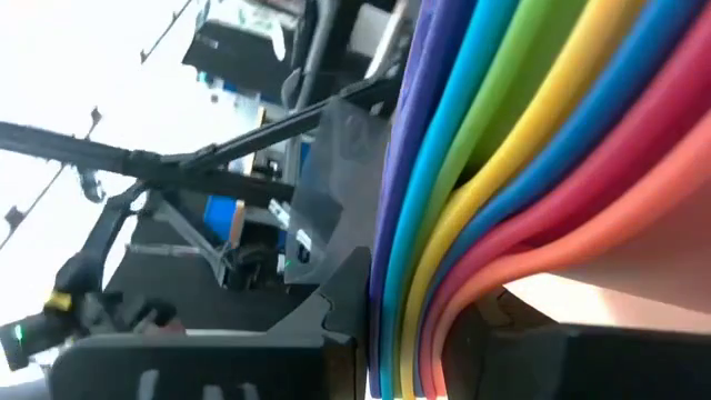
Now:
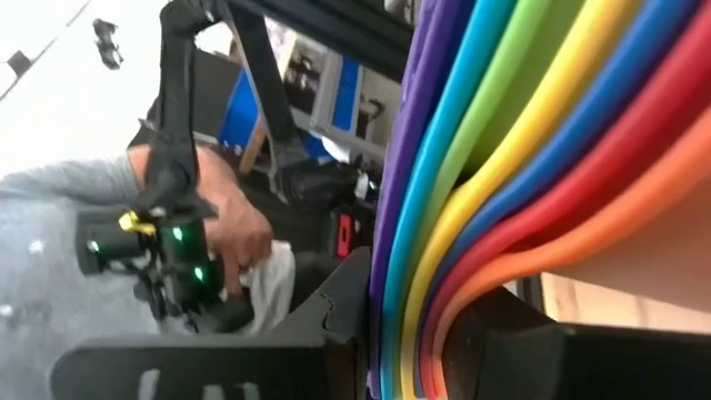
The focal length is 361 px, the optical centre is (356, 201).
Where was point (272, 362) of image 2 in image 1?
on the gripper
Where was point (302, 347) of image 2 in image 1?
on the gripper
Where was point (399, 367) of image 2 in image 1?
moved
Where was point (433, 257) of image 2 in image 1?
moved
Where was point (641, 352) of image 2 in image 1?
on the gripper
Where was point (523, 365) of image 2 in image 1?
on the gripper
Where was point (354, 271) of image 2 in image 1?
on the gripper
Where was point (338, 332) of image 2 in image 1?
on the gripper
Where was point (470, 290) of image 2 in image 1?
on the gripper
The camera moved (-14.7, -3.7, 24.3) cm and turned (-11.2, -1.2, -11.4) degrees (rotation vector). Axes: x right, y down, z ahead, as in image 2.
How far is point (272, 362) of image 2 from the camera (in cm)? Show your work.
In image 1: it moves with the camera, so can't triangulate
Estimated depth ≈ 3.4 cm
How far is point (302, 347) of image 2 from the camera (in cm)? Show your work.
In image 1: it moves with the camera, so can't triangulate
Estimated depth ≈ 3.7 cm
